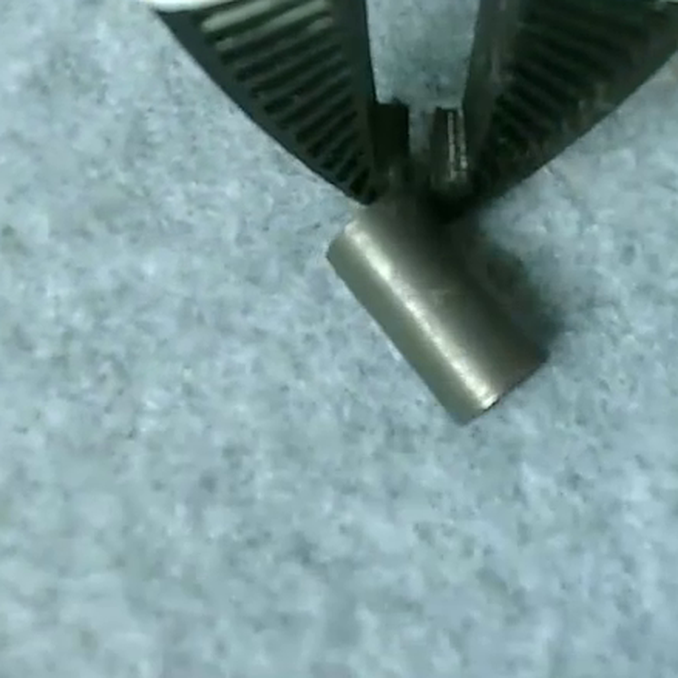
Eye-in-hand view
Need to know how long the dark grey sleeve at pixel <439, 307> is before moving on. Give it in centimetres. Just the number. 3.4
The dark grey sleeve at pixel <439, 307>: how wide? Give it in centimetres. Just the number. 1.5
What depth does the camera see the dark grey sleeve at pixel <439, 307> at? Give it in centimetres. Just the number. 10.2
